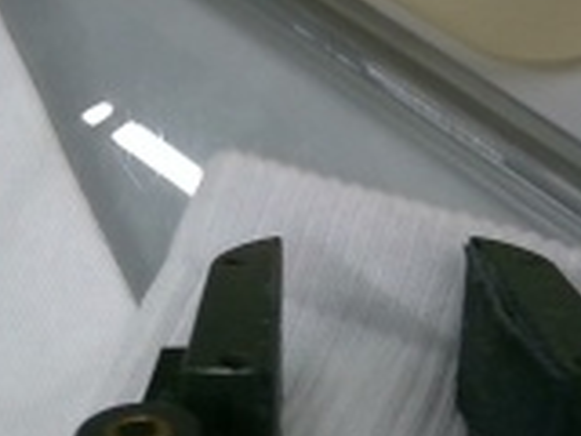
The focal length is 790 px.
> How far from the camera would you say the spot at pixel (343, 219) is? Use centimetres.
I'd estimate 11.2 centimetres.
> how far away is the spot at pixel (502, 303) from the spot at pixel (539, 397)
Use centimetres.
They're about 1.4 centimetres apart.
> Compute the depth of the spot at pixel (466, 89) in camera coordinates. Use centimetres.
Roughly 14.2 centimetres.
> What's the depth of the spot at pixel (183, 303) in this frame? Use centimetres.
Approximately 10.3 centimetres.
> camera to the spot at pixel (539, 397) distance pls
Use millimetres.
The spot at pixel (539, 397) sits about 73 millimetres away.
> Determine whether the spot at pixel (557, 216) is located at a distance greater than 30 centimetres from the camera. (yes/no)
No
